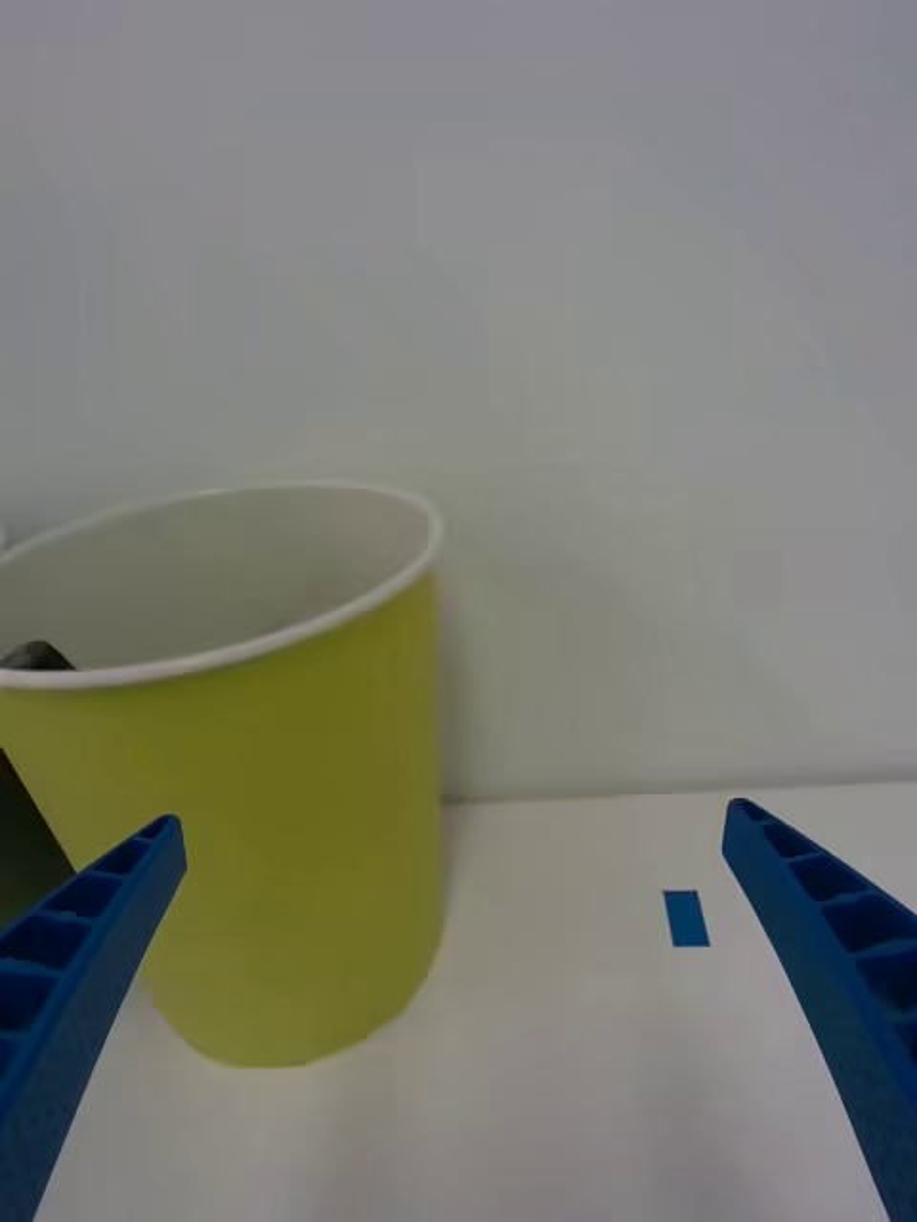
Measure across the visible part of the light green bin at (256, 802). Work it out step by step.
Physical size ~ 28.1 cm
Edges: (220, 492), (223, 1062)
Size in pixels = sqrt((223 - 220)**2 + (1062 - 492)**2) = 570 px
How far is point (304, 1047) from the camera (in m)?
0.343
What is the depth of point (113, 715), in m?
0.234
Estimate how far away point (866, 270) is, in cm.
34.7
